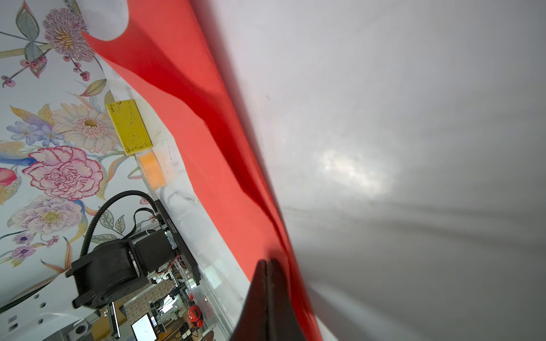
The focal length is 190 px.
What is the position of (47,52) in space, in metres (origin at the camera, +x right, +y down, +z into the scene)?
(-0.454, -0.212, 0.393)

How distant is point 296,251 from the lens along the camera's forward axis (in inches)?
3.05

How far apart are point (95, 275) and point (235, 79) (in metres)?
0.399

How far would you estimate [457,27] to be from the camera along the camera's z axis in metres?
0.026

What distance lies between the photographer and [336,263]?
0.062 meters

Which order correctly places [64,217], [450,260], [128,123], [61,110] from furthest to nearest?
[64,217] → [61,110] → [128,123] → [450,260]

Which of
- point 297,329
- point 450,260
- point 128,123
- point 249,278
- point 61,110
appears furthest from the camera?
point 61,110

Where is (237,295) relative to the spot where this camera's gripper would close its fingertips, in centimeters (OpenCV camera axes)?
(-2.6, 6.7, 8.4)

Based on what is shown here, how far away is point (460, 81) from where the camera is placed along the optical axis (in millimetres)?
28

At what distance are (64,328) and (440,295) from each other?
17.32 inches

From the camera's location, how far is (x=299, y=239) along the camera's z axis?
0.238 feet

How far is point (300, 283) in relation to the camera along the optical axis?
0.267ft

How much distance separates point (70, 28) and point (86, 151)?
266 millimetres

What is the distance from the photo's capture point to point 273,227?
7.8 cm

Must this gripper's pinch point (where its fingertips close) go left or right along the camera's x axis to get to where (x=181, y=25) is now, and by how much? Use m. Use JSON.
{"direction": "left", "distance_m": 0.029}

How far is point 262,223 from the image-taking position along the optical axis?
3.30 inches

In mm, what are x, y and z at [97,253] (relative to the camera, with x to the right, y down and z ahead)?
(-281, 145, 318)

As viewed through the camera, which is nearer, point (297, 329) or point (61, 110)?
point (297, 329)

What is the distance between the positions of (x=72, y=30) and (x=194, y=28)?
0.561 meters

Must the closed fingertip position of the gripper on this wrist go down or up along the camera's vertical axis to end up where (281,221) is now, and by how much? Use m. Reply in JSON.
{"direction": "up", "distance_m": 0.028}

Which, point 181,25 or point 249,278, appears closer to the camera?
point 181,25

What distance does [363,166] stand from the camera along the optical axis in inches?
1.70

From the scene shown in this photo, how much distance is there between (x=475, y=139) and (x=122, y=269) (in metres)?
0.426

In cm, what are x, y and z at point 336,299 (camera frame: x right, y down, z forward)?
(2.5, 4.6, 6.8)

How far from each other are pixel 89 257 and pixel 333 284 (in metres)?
0.411

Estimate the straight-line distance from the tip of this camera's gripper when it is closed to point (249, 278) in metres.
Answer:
0.040

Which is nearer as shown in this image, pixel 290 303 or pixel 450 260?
pixel 450 260
